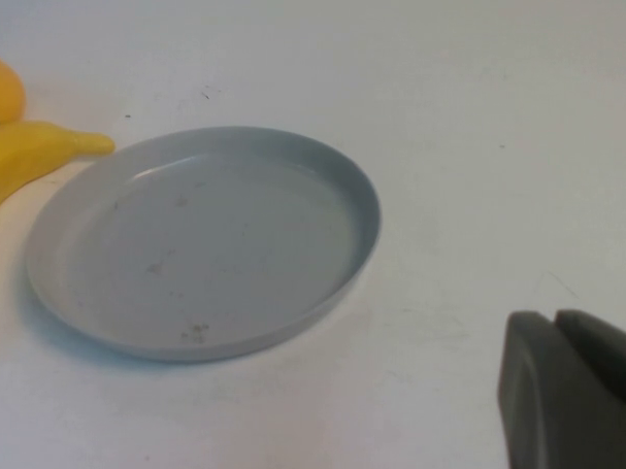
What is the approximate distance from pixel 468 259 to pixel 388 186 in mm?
74

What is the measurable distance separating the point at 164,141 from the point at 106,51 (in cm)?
18.3

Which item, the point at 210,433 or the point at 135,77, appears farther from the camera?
the point at 135,77

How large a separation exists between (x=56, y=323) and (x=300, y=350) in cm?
11.8

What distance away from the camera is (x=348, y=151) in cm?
40.7

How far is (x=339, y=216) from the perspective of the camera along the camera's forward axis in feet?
1.146

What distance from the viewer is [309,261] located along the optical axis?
0.324 meters

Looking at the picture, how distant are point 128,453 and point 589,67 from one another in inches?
17.36

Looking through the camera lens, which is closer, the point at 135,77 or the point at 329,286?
the point at 329,286

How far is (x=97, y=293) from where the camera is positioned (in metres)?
0.308

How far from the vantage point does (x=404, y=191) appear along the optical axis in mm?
374

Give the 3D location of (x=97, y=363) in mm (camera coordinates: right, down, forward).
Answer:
(-96, 58, 277)

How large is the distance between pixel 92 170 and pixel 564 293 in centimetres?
26.7

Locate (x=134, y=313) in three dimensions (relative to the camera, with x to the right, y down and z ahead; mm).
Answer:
(-86, 38, 298)

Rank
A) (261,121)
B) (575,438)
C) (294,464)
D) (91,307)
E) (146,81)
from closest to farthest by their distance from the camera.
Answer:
(575,438) → (294,464) → (91,307) → (261,121) → (146,81)

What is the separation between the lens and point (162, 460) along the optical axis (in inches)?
9.55

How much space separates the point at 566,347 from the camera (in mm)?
97

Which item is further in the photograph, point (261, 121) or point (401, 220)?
point (261, 121)

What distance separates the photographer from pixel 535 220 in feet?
1.156

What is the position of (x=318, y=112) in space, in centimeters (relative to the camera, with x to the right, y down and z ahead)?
(0.4, -8.7, 44.4)

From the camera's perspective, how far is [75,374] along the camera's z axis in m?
0.273

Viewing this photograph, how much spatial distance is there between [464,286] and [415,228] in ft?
0.162

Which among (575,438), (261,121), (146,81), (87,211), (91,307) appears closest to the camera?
(575,438)
